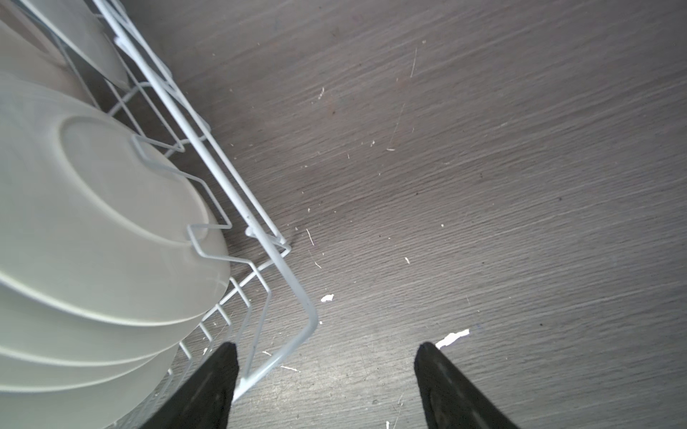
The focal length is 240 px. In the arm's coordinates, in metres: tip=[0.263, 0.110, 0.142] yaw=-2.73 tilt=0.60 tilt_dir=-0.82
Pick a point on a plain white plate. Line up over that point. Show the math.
Plain white plate: pixel (70, 167)
Going straight down, the gripper lands at: (363, 289)
Offset right in the picture ≈ -0.137 m
Offset up in the picture ≈ 0.076 m
Picture right, in the arm's axes = (cos(yaw), sin(yaw)) = (cos(-2.73), sin(-2.73)) = (-0.916, -0.400)
Picture up, in the arm's axes = (-sin(yaw), cos(yaw)) = (0.400, -0.916)
Move = offset right × picture right + offset up × picture up = -0.137 × (-0.916, -0.400) + 0.076 × (0.400, -0.916) = (0.156, -0.015) m
New position = tip + move = (0.263, 0.110) + (0.156, -0.015) = (0.419, 0.095) m
Length of the move = √(0.156² + (-0.015)²) = 0.157 m
Lined up before the move (within 0.02 m)? 0.157 ≥ 0.02, so no
